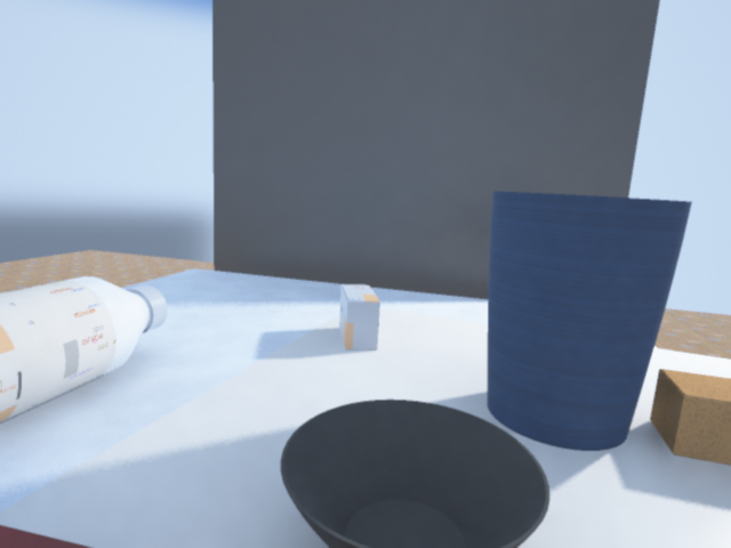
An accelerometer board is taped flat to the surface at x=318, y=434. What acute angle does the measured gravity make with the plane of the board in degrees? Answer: around 30°
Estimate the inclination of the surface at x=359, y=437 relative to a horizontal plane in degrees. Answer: around 57°
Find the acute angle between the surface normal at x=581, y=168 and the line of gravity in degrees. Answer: around 90°
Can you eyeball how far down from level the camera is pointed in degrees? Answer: around 11°
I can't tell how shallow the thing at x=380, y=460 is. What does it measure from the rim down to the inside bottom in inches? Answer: around 1.1 inches
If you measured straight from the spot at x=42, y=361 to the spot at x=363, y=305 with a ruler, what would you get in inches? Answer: around 7.3 inches
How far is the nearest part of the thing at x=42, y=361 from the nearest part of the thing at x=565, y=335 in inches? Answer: around 7.7 inches
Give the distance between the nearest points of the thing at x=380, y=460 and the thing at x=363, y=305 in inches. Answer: around 5.6 inches
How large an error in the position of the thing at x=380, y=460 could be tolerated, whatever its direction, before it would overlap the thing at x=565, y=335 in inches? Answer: around 2.2 inches
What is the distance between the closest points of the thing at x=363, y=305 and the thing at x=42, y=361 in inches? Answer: around 4.7 inches
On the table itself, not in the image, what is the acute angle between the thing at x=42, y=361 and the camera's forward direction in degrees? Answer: around 15°
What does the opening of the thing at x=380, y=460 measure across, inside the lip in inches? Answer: around 3.1 inches
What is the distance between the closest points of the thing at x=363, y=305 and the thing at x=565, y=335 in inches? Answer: around 3.4 inches
